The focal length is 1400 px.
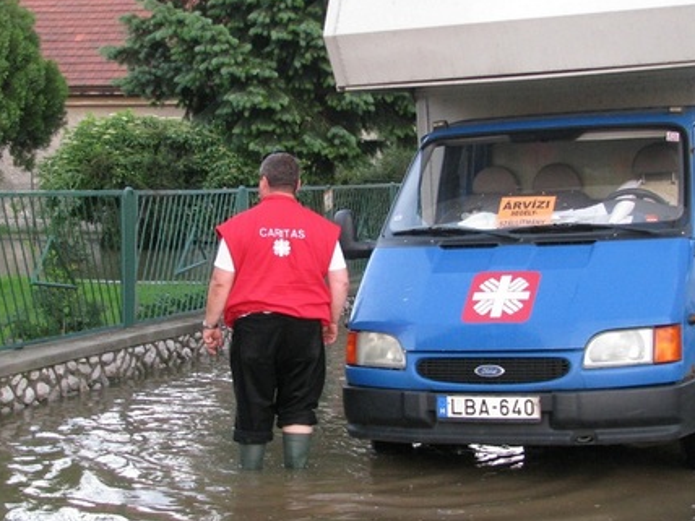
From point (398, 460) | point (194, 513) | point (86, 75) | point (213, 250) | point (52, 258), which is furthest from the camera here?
point (86, 75)

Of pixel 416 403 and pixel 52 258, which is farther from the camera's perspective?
pixel 52 258

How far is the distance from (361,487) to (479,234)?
1599 mm

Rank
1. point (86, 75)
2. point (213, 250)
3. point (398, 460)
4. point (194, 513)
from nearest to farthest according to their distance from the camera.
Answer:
point (194, 513)
point (398, 460)
point (213, 250)
point (86, 75)

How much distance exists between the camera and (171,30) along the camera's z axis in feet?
55.5

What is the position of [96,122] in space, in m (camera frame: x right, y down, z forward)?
(-3.22, -1.77, 18.02)

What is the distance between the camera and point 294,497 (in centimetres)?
721

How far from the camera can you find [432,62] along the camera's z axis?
8.37 meters

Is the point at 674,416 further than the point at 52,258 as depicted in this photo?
No

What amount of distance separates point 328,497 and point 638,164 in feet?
8.93

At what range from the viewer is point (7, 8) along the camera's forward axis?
15.7 metres

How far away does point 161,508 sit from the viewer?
6.98 meters

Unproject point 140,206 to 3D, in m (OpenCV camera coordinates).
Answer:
(-1.79, -0.46, 12.14)

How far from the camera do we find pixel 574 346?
7059 millimetres

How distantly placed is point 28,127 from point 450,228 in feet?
31.5

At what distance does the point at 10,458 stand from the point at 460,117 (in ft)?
11.8

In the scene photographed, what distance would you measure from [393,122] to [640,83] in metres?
9.33

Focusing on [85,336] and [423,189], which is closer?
[423,189]

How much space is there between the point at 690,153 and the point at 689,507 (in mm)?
2101

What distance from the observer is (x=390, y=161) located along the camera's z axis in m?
19.5

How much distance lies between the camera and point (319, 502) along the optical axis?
23.4 ft

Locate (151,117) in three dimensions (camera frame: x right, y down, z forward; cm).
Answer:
(-258, -188, 1852)

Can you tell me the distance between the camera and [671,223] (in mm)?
7712
